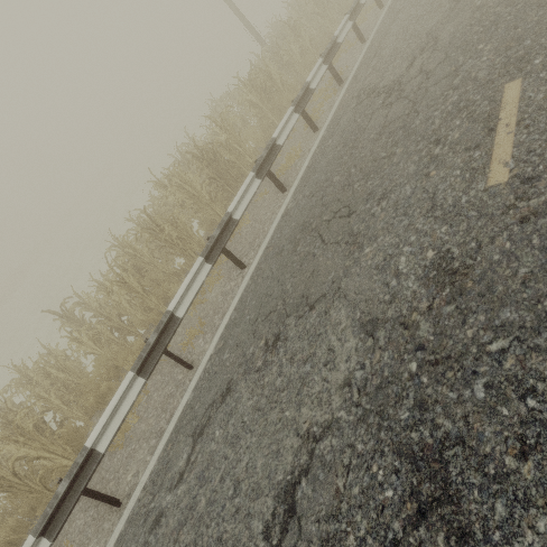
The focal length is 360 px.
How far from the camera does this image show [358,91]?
306 inches

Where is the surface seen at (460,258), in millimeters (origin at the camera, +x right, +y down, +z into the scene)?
(1697, -145, 3413)

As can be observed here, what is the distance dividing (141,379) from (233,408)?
5.06 feet

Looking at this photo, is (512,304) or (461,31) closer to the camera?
(512,304)

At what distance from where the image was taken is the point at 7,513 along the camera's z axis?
6.38 m

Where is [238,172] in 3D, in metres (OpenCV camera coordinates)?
(-0.92, -2.59, 8.99)

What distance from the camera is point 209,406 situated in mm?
4585

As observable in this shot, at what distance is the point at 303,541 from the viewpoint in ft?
9.14

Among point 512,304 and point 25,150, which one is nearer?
point 512,304

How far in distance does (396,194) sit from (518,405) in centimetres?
285

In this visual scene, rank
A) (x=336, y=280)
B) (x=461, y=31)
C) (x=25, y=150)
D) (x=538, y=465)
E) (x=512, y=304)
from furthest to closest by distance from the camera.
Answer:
(x=25, y=150), (x=461, y=31), (x=336, y=280), (x=512, y=304), (x=538, y=465)

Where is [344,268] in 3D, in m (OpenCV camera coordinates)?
(0.84, -0.07, 4.41)

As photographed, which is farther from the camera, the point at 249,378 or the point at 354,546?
the point at 249,378

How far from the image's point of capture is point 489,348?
2.78m

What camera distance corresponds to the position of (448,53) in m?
5.96

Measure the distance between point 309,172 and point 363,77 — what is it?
2.95 meters

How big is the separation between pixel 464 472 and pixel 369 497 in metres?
0.68

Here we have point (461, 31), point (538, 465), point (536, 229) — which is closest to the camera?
point (538, 465)

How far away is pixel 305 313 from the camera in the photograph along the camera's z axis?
173 inches

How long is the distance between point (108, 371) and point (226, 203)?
4620 millimetres

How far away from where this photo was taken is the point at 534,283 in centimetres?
286

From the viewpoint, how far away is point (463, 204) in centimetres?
378
